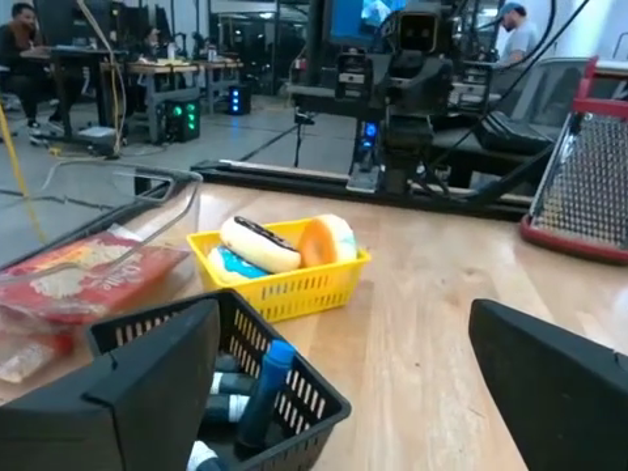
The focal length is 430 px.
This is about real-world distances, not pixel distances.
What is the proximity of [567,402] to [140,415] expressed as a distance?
72 mm

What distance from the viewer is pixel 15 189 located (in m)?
2.95

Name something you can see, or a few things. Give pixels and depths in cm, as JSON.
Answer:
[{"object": "packet", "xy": [66, 280], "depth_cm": 35.1}]

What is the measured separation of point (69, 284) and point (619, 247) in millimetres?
650

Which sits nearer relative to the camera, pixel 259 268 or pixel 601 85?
pixel 259 268

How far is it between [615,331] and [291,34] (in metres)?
5.33

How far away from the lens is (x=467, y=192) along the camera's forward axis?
741 millimetres

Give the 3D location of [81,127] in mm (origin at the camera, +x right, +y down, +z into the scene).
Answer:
(-2247, -1044, 4038)

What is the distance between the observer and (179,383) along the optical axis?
0.262 feet

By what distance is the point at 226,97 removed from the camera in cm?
519.2

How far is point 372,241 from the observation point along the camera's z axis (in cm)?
58.5

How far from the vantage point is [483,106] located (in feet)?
1.58

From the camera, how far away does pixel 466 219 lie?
0.70 m

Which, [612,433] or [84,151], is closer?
[612,433]

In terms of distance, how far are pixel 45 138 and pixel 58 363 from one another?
4.46 metres

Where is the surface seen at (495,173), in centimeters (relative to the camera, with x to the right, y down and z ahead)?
(40.8, -14.0, 96.3)

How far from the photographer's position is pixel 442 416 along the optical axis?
0.999 ft

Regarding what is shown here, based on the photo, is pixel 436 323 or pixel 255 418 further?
pixel 436 323
